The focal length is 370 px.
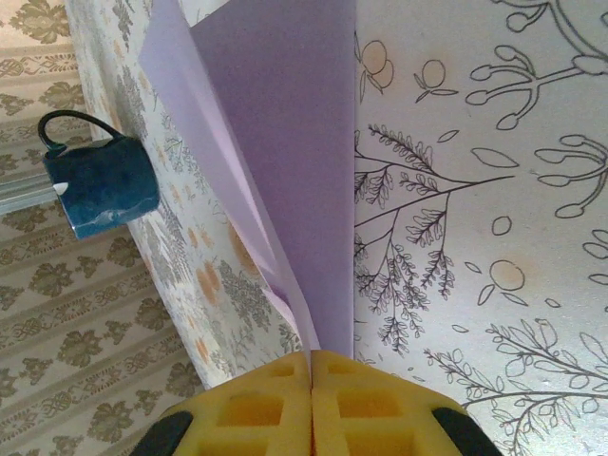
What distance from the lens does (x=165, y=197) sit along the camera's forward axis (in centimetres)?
36.9

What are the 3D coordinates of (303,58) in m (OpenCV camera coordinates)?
(-0.001, -0.054, 0.117)

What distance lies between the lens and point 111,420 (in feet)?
2.100

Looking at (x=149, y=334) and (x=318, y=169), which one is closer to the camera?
(x=318, y=169)

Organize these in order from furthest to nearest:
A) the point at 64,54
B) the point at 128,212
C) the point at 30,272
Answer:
1. the point at 30,272
2. the point at 64,54
3. the point at 128,212

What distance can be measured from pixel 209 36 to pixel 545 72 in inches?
4.17

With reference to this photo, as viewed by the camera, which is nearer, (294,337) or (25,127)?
(294,337)

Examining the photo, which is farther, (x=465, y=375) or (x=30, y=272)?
(x=30, y=272)

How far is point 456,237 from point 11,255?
0.826m

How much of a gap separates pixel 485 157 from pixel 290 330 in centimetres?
17.1

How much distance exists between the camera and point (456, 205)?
0.101 metres

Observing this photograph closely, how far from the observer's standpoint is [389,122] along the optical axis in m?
0.109

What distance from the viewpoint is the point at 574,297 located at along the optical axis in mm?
84

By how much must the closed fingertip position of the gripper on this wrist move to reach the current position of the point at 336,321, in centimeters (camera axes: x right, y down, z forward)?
(1.1, 0.3, 6.0)

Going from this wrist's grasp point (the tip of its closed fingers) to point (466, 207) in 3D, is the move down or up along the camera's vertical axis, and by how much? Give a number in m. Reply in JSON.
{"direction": "up", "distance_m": 0.041}

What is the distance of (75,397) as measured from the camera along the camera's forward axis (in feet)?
2.081

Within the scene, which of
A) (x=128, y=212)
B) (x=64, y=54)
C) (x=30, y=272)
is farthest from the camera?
(x=30, y=272)

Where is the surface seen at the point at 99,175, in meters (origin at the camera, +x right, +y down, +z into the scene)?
(-0.190, -0.048, 0.338)

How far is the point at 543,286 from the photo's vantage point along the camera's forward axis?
8.9cm

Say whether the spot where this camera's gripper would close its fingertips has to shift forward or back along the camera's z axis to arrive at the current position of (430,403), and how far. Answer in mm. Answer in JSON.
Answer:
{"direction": "back", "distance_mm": 29}

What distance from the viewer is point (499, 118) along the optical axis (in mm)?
83

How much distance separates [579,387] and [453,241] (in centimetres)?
4.6

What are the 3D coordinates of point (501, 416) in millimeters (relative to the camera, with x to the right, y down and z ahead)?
(61, 59, 115)

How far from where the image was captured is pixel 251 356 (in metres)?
0.327

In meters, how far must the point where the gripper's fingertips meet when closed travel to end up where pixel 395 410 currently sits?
0.030

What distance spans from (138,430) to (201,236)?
20.78 inches

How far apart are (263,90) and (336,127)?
0.097 feet
